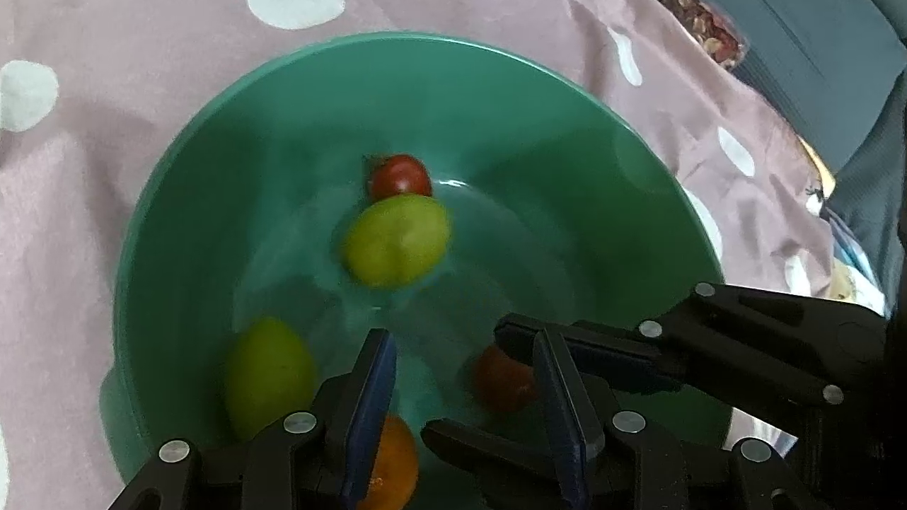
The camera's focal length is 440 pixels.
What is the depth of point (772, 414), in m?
0.095
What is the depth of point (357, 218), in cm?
17.8
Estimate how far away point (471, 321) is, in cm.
19.4
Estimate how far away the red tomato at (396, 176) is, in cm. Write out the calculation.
Real size ≈ 2.7 cm
Endpoints: (369, 180), (428, 173)
Size in the image = √((428 − 369)² + (180 − 173)²) = 59 px
Depth = focal length × real size / size in the image = 440 × 2.7 / 59 = 20.1 cm
